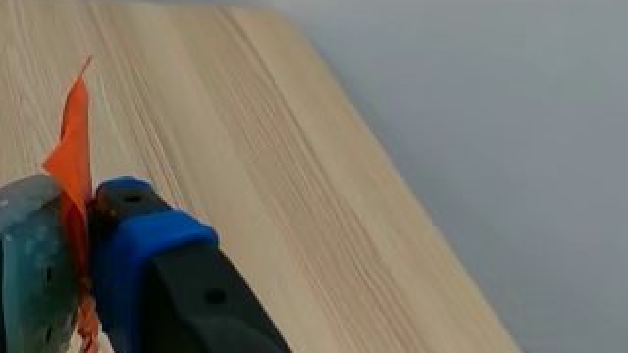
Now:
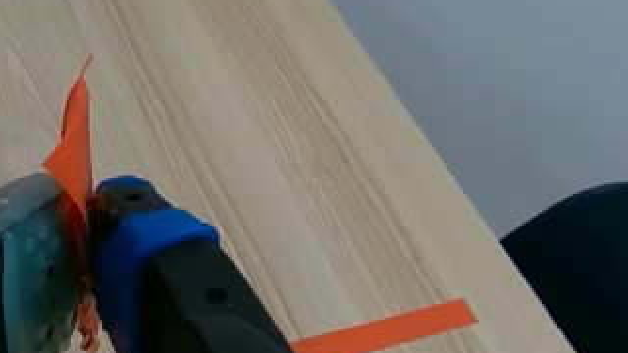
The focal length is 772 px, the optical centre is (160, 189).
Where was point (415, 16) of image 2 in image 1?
[522, 229]
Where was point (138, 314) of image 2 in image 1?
on the gripper
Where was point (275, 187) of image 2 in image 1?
out of view
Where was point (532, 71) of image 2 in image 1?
out of view
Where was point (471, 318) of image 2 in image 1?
out of view
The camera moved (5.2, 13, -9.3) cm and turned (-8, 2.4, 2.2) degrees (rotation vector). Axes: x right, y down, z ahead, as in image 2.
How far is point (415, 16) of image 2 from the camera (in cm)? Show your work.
In image 1: (522, 229)
Lens distortion: small
Corrected for the turn = (522, 229) rotated by (8, -2.4, -2.2) degrees = (484, 108)
Shift in y = 108 - 16 = 92 px
Pixels from centre = 108 - 189 = -81 px
Depth = (focal length * move down - pixels from centre * move ahead) / shift = (772 * 13 - (-81) * (-9.3)) / 92 = (10036 - 753.3) / 92 = 9282.7 / 92 = 100.9 cm
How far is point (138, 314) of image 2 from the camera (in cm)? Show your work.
In image 1: it moves with the camera, so can't triangulate
Depth ~ 10.7 cm
